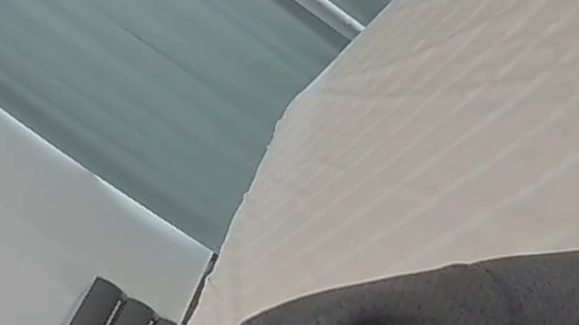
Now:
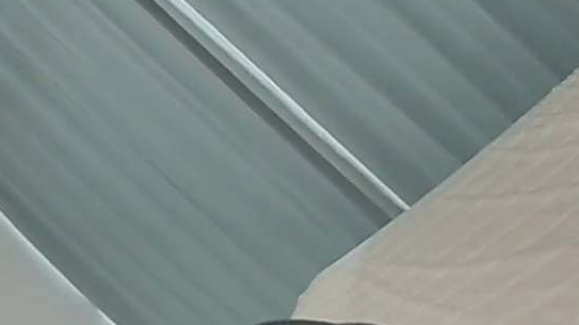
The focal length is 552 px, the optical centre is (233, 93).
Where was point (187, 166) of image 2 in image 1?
[158, 23]
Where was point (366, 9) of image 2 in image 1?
out of view
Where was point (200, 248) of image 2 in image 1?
[183, 101]
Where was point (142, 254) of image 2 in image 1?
[129, 116]
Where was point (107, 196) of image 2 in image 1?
[87, 65]
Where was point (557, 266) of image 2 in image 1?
[483, 38]
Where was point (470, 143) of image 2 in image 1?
out of view
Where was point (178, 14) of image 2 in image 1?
out of view
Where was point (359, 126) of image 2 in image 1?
out of view
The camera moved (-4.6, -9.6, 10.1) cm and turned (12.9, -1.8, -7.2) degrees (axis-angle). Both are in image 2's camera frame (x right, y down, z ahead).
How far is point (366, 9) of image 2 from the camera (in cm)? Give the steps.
Match in image 1: out of view, so can't triangulate
Depth ≈ 163.0 cm
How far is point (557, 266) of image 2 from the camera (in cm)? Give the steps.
Match in image 1: (483, 38)
Lens distortion: too large to triangulate
Depth ≈ 69.1 cm
